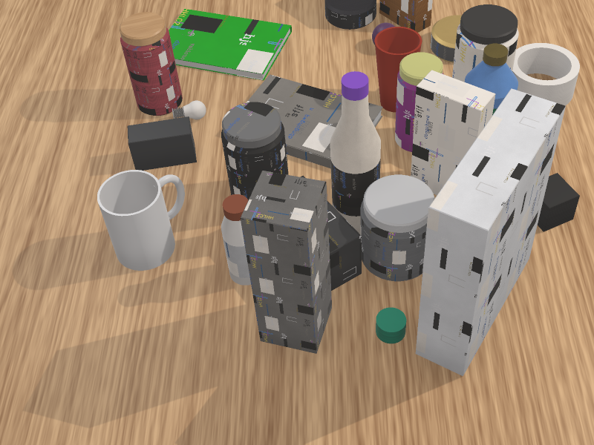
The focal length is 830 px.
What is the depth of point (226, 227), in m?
0.958
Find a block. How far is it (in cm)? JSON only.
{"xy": [557, 203], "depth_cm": 102.4}
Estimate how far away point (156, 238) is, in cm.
101.9
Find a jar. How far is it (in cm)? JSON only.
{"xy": [395, 227], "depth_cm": 94.0}
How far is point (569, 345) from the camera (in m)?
0.941
